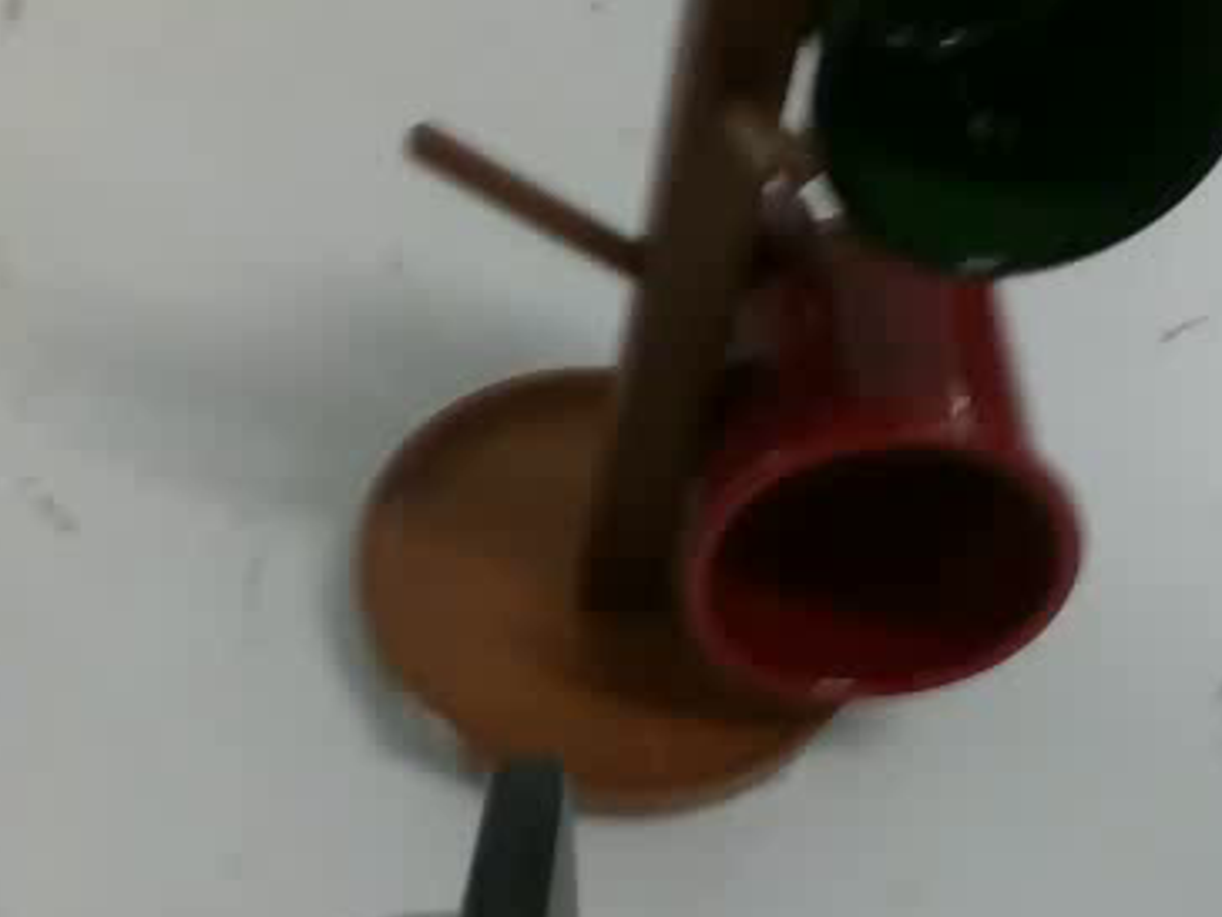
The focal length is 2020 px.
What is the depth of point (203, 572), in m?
0.565
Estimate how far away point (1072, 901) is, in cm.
55.1
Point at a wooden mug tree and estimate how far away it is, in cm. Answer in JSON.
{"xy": [518, 542], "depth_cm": 56.8}
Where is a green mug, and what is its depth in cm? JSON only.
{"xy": [1042, 21], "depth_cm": 40.2}
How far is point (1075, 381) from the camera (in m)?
0.666
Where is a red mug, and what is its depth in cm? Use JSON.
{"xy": [884, 542], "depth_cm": 55.2}
